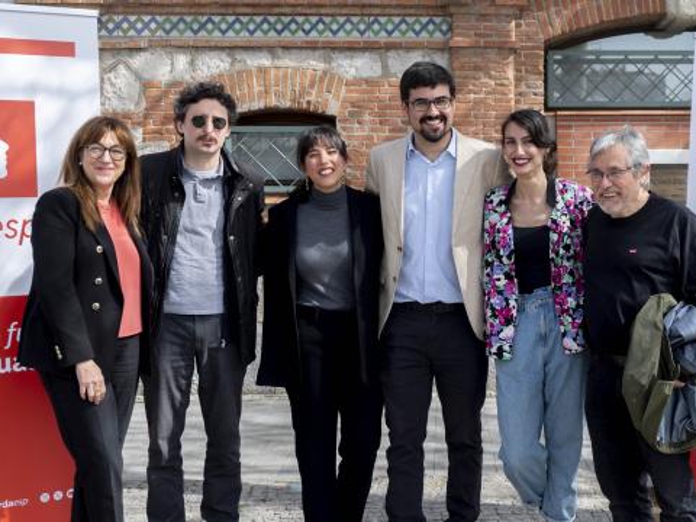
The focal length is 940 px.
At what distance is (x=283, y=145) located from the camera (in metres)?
8.77

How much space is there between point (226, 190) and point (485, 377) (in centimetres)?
145

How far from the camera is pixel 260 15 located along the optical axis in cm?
871

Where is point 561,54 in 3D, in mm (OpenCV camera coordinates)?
(2096, -2026, 9097)

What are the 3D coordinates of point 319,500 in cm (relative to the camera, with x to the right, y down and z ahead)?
(-13, 111, 433)

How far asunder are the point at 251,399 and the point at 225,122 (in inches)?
174

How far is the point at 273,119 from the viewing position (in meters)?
9.04

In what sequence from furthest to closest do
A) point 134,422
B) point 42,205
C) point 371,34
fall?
1. point 371,34
2. point 134,422
3. point 42,205

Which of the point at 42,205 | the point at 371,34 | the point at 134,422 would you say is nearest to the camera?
the point at 42,205

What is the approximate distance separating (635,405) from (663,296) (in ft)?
1.42

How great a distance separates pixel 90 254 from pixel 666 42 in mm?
7288

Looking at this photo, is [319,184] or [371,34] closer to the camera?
[319,184]

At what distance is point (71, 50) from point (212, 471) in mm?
2004

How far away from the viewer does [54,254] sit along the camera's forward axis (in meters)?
3.60

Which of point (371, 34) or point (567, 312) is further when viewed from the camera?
point (371, 34)

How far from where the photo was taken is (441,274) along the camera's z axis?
4161 mm

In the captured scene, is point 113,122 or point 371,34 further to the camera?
point 371,34

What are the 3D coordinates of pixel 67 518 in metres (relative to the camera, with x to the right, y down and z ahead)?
(-1.30, 1.19, 4.40)

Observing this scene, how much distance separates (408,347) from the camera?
4195mm

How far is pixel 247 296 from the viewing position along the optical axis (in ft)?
13.7

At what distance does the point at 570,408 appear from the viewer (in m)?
4.06

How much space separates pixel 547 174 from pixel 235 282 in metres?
1.46

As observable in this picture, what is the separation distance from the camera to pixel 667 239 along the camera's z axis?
3.62 m
